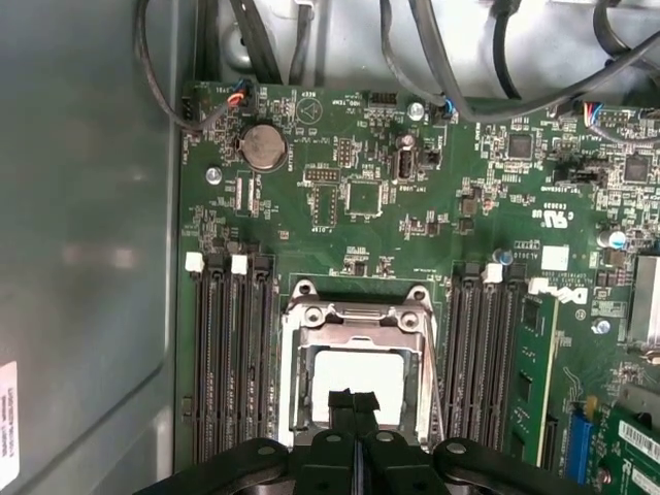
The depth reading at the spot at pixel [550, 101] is 18.8 centimetres.
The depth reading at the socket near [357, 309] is 20.0 centimetres.
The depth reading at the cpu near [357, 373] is 19.9 centimetres.
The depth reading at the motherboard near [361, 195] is 20.1 centimetres.
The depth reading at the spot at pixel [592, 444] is 19.8 centimetres.
